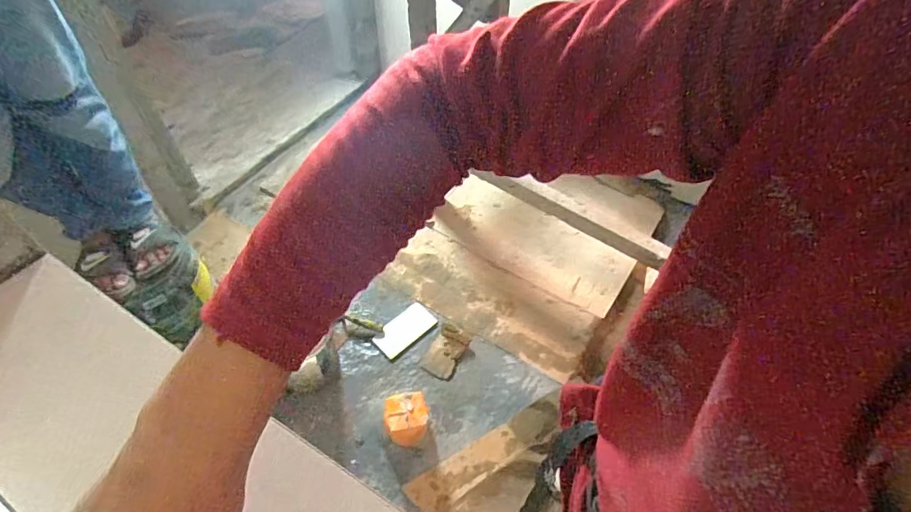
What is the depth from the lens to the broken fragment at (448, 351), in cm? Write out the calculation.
Opposite edges: (459, 328), (432, 376)
True span parallel to the image plane ~ 16.0 cm
Span in pixels = sqrt((459 - 432)**2 + (376 - 328)**2) = 55 px
Focal length ~ 490 px
Distance from the camera = focal length * true span / span in pixels = 490 * 16.0 / 55 = 142.5 cm
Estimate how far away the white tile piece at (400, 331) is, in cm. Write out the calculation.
Opposite edges: (379, 351), (428, 309)
True span parallel to the image plane ~ 19.3 cm
Span in pixels = sqrt((428 - 379)**2 + (351 - 309)**2) = 65 px
Distance from the camera = focal length * true span / span in pixels = 490 * 19.3 / 65 = 145.5 cm
